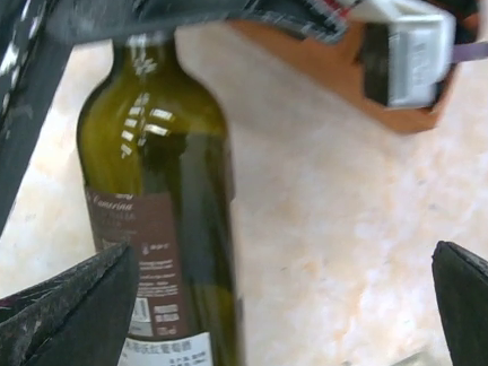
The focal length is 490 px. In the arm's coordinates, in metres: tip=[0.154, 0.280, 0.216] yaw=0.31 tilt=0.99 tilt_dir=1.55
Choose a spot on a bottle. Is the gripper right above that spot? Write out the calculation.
Bottle: pixel (150, 127)
Where the gripper would land: (196, 237)
Gap right in the picture ≈ -0.023 m
Gap up in the picture ≈ 0.052 m
Picture right, in the arm's axes = (cos(yaw), sin(yaw)) = (cos(0.31), sin(0.31)) = (0.952, 0.305)
Picture up, in the arm's axes = (-sin(yaw), cos(yaw)) = (-0.305, 0.952)
Move = gap right × picture right + gap up × picture up = -0.023 × (0.952, 0.305) + 0.052 × (-0.305, 0.952) = (-0.038, 0.042) m
Goal = tip + move = (0.154, 0.280) + (-0.038, 0.042) = (0.116, 0.322) m
Length of the move = √((-0.038)² + 0.042²) = 0.057 m
Lined up (within 0.02 m)? 0.057 ≥ 0.02, so no
